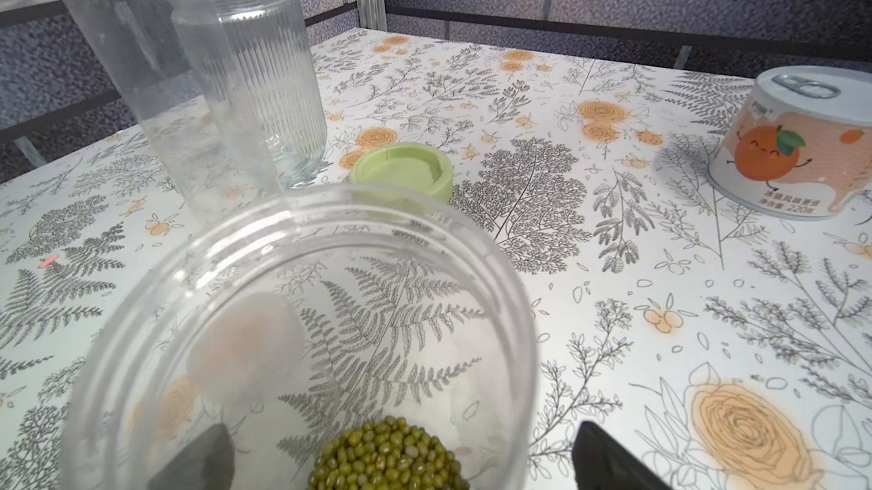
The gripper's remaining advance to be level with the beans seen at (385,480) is 12 mm.
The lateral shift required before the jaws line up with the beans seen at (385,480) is 4 mm left.
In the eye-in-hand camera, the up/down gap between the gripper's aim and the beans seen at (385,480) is 40 mm down.
